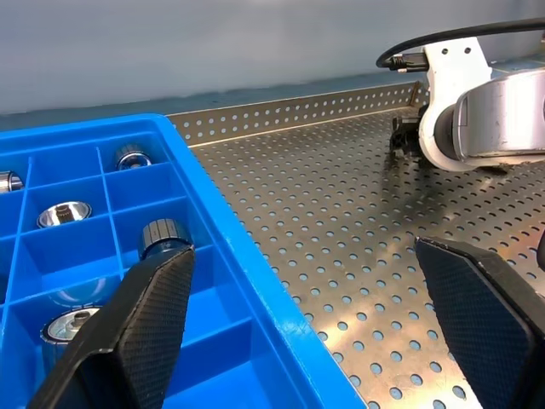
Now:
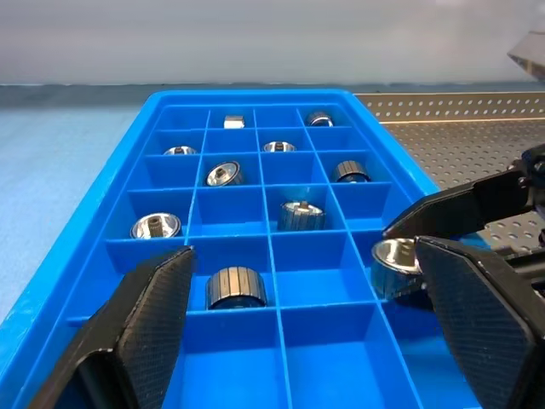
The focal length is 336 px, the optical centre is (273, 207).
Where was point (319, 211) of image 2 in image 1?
hidden
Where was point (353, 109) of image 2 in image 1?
[166, 141]
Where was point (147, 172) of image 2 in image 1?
out of view
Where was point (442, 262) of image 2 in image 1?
on the gripper
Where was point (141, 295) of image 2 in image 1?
on the gripper
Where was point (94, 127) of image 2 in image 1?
out of view
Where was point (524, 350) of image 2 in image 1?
on the gripper
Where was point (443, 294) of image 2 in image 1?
on the gripper
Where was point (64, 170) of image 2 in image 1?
out of view
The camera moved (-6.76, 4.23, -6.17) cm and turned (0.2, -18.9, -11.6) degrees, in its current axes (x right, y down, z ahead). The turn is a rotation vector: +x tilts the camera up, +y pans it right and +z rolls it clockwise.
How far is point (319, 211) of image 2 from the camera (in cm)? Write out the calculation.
Match in image 1: hidden, so can't triangulate
Depth ≈ 24.7 cm
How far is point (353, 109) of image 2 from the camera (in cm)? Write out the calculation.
Match in image 1: (166, 141)
Lens distortion: small
With the camera's turn undone = (166, 141) rotated by (-0.2, 18.9, 11.6) degrees = (294, 137)
Shift in x = 294 − 353 = -59 px
Pixels from centre = 294 − 273 = 21 px
Depth = (focal length × move right − pixels from centre × move ahead) / shift = (336 × (-6.76) − 21 × (-6.17)) / (-59) = (-2271.36 − (-129.57)) / (-59) = -2141.79 / (-59) = 36.3 cm
